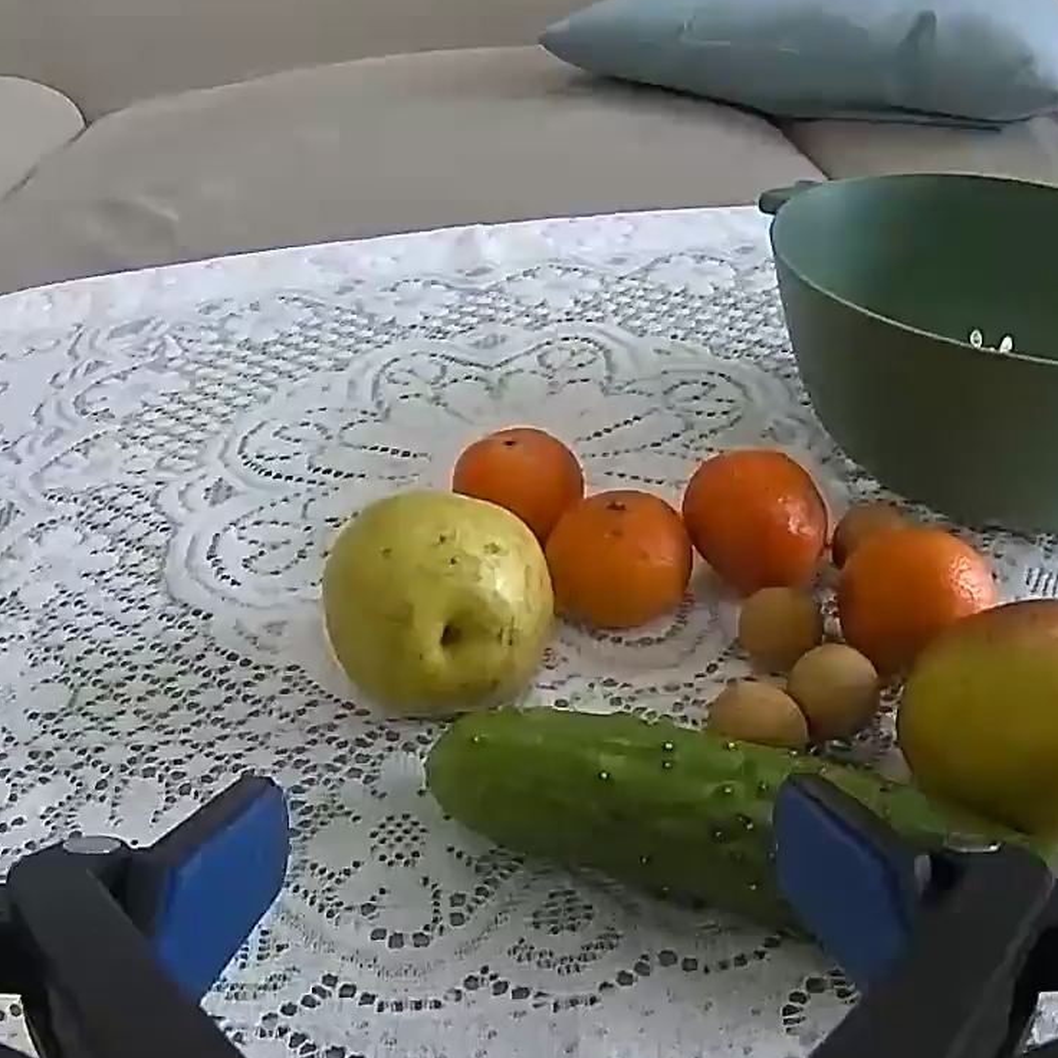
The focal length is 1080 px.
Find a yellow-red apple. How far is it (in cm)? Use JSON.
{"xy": [1028, 718], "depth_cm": 21.9}
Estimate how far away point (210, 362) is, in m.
0.512
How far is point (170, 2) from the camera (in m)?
1.177
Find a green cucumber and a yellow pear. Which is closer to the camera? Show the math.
Green cucumber: at (640, 811), depth: about 23.1 cm
Yellow pear: at (437, 600), depth: about 26.6 cm
Depths: 23.1 < 26.6
Answer: green cucumber
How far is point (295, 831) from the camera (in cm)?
27.0
